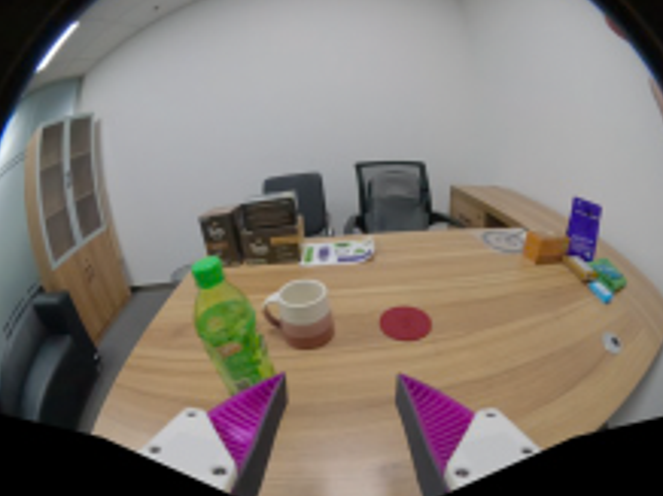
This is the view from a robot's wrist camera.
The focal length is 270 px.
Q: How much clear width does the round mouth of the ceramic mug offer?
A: 6.6 centimeters
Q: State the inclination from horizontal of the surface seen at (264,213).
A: 89°
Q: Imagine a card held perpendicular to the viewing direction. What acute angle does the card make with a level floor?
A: 67°
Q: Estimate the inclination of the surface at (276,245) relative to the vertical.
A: 0°
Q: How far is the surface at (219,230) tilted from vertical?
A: 1°
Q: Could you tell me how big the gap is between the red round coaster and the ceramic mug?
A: 7.9 centimeters
